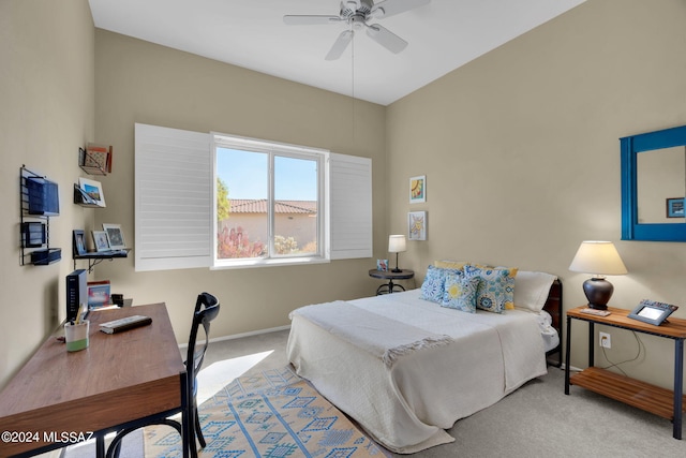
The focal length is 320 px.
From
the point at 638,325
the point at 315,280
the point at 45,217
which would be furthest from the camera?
the point at 315,280

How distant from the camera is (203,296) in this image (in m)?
1.85

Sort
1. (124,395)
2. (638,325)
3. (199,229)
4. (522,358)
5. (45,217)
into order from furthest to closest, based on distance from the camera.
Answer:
(199,229) → (522,358) → (638,325) → (45,217) → (124,395)

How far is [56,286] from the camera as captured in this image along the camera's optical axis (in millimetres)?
1885

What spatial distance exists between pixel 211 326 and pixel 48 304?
1.95 meters

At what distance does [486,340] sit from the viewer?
236 cm

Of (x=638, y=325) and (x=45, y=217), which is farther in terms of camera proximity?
(x=638, y=325)

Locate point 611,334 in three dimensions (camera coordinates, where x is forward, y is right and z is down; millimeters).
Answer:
(2615, 2167, 848)

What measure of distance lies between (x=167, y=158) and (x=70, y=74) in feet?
4.05

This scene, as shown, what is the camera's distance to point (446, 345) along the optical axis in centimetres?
215

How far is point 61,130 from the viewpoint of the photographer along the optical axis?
197cm

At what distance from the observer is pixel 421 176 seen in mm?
4344

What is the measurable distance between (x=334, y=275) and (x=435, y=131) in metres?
2.32

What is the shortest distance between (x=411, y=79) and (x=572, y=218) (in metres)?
2.49

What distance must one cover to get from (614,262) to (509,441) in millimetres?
1490

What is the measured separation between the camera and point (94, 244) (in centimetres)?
258

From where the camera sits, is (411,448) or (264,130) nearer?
(411,448)

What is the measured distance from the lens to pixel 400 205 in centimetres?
471

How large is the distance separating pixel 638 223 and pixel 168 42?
4483mm

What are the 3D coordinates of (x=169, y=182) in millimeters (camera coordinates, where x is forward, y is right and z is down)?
(3355, -1793, -477)

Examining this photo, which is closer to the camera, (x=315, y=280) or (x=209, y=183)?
(x=209, y=183)

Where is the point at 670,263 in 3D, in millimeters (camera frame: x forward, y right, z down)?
(2316, 2341, 245)

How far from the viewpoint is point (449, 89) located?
396cm
